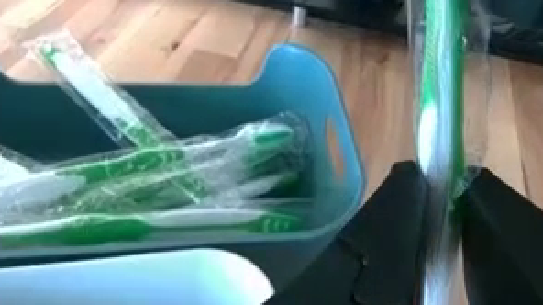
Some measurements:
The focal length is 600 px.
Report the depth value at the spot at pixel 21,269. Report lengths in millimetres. Approximately 217 millimetres.
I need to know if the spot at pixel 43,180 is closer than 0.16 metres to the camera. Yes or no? No.
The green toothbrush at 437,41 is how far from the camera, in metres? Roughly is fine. Approximately 0.10 metres.
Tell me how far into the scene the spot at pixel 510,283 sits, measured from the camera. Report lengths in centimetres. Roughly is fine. Approximately 7 centimetres.
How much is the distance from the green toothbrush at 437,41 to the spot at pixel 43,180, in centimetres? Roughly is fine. Approximately 21 centimetres.
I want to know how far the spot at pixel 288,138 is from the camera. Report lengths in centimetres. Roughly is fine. Approximately 34 centimetres.
